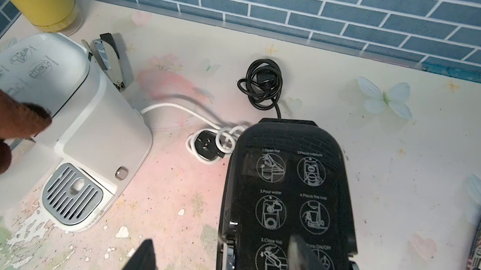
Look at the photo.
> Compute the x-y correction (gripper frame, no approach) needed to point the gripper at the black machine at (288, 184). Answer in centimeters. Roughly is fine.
Right by 6 centimeters, down by 5 centimeters.
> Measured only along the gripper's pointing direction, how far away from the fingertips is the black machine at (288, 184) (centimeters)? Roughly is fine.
8 centimeters.
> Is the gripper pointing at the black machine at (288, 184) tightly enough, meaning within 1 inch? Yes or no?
No.
